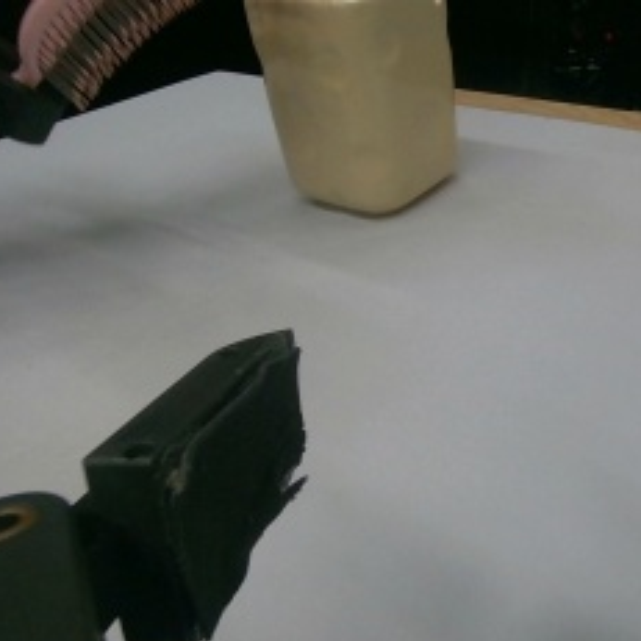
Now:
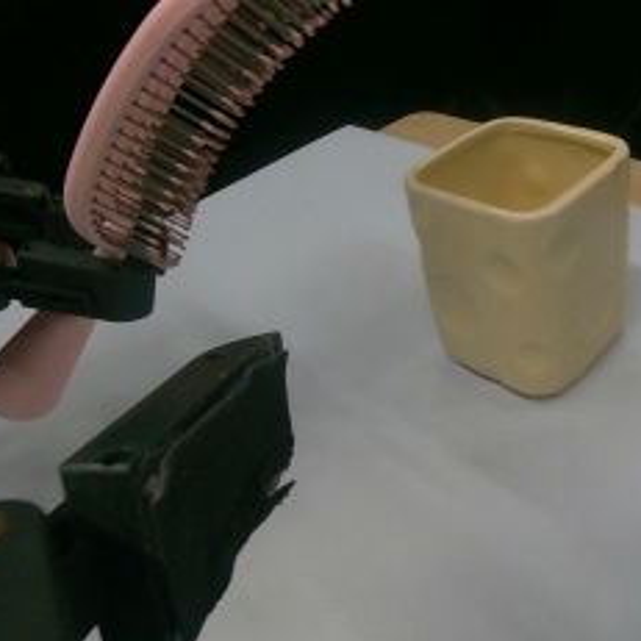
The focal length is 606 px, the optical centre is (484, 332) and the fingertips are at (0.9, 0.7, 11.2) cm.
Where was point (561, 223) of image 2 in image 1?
[380, 11]
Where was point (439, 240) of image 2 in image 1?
[279, 49]
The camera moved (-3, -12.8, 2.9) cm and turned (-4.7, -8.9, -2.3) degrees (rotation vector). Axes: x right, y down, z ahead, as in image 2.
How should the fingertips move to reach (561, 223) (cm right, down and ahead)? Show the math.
In image 1: (380, 11)
Lens distortion: small
Corrected for the turn = (380, 11) rotated by (4.7, 8.9, 2.3) degrees = (487, -53)
Disparity in y = -53 - 223 = -276 px
Pixels from centre = -53 - 332 = -385 px
Depth = (focal length * move down - pixels from centre * move ahead) / disparity = (606 * (-12.8) - (-385) * 2.9) / (-276) = (-7756.8 - (-1116.5)) / (-276) = -6640.3 / (-276) = 24.1 cm
Right of the camera = (x - centre x) * depth / focal length = (561 - 484) * 24.1 / 606 = 3.1 cm
Down from the camera = (y - centre y) * depth / focal length = (223 - 332) * 24.1 / 606 = -4.3 cm
From the fingertips = (right, down, depth) - fingertips = (3.1, -4.3, 24.1) - (0.9, 0.7, 11.2) = (2.2, -5.0, 12.9) cm
If I closed now, would that point be between the fingertips? no
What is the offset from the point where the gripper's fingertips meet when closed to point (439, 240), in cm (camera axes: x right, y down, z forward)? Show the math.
In image 1: (279, 49)
Lens distortion: small
Corrected for the turn = (279, 49) rotated by (4.7, 8.9, 2.3) degrees = (385, -8)
Disparity in y = -8 - 240 = -248 px
Pixels from centre = -8 - 332 = -340 px
Depth = (focal length * move down - pixels from centre * move ahead) / disparity = (606 * (-12.8) - (-340) * 2.9) / (-248) = (-7756.8 - (-986)) / (-248) = -6770.8 / (-248) = 27.3 cm
Right of the camera = (x - centre x) * depth / focal length = (439 - 484) * 27.3 / 606 = -2.0 cm
Down from the camera = (y - centre y) * depth / focal length = (240 - 332) * 27.3 / 606 = -4.1 cm
From the fingertips = (right, down, depth) - fingertips = (-2.0, -4.1, 27.3) - (0.9, 0.7, 11.2) = (-2.9, -4.8, 16.1) cm
If I closed now, would that point be between the fingertips? no
